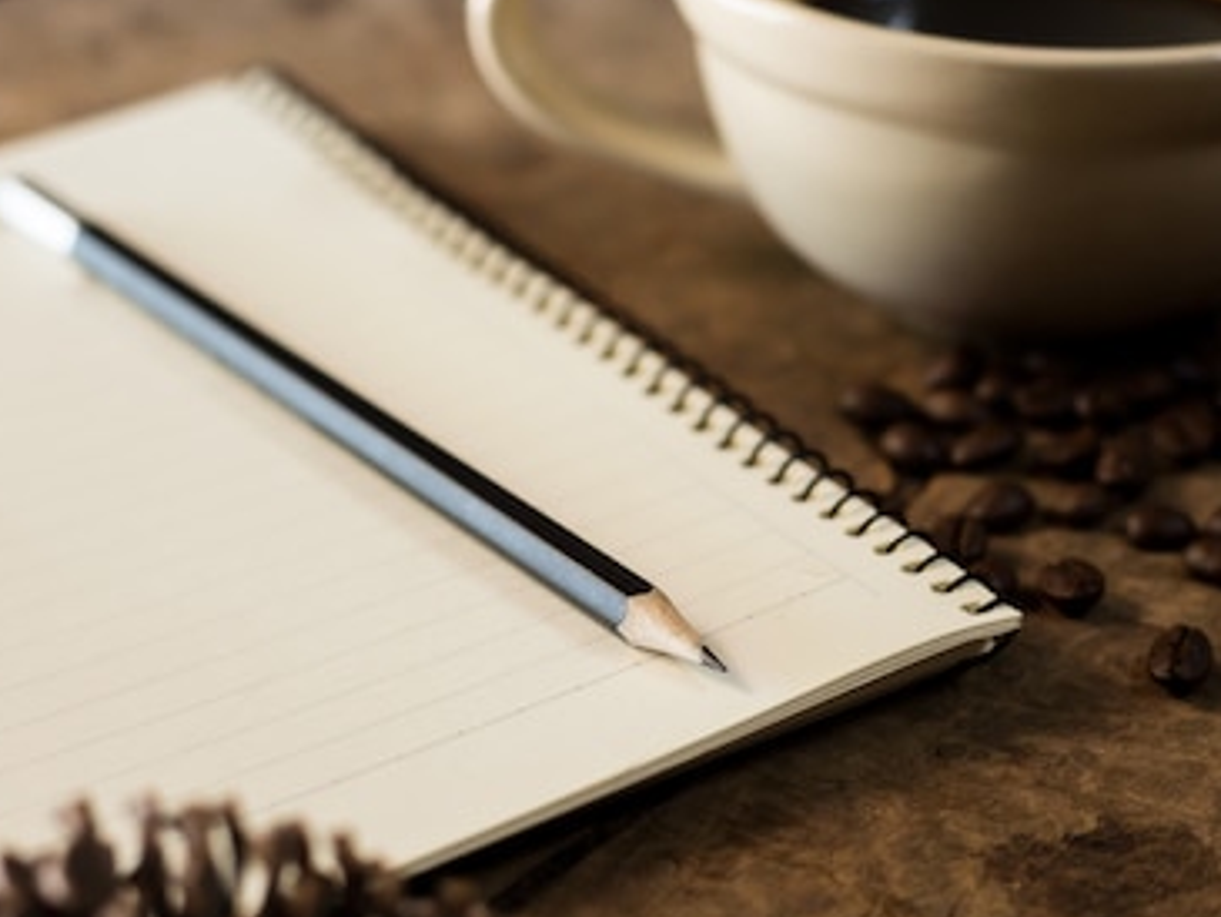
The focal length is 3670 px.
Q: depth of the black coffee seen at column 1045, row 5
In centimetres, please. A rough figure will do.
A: It's about 56 centimetres away.
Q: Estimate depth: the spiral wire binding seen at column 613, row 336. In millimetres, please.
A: About 536 millimetres from the camera.
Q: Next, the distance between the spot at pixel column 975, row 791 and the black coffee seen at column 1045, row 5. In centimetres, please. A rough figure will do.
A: My estimate is 15 centimetres.
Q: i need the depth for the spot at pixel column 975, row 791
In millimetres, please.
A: 466 millimetres from the camera.
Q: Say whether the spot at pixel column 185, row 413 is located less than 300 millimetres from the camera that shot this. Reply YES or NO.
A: NO
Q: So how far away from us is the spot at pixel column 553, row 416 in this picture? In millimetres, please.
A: About 521 millimetres.
